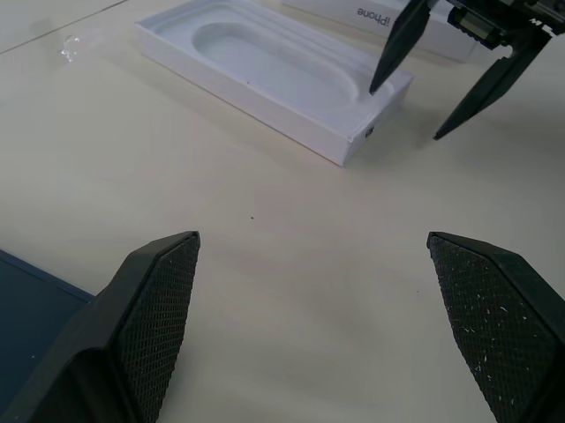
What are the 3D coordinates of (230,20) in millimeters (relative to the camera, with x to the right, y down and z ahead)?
(-42, -155, 278)

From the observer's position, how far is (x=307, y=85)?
247 millimetres

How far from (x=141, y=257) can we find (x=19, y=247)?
0.391 ft

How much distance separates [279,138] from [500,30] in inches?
5.46

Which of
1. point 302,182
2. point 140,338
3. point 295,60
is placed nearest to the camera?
point 140,338

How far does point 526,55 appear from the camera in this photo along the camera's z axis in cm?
18.4

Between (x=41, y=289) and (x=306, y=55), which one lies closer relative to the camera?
(x=41, y=289)

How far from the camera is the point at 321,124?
19.9 centimetres

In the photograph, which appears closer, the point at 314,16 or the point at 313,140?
the point at 313,140

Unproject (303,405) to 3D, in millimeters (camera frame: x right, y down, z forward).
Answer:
(7, 68, 122)

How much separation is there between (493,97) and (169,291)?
0.644ft

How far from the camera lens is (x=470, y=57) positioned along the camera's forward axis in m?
0.300

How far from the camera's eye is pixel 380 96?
0.736 feet

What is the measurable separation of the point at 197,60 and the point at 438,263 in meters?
0.201

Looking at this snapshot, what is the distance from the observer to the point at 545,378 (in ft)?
0.192

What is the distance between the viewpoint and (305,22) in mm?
316

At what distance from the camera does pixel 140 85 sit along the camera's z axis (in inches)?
9.22

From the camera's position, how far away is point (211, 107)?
0.746 ft

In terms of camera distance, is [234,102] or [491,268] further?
[234,102]

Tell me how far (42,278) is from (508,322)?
162 mm

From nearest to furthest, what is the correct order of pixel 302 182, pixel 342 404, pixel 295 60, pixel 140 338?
pixel 140 338 < pixel 342 404 < pixel 302 182 < pixel 295 60

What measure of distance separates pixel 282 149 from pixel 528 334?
16.6 centimetres

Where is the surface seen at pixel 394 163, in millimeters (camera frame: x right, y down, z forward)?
(68, -30, 212)
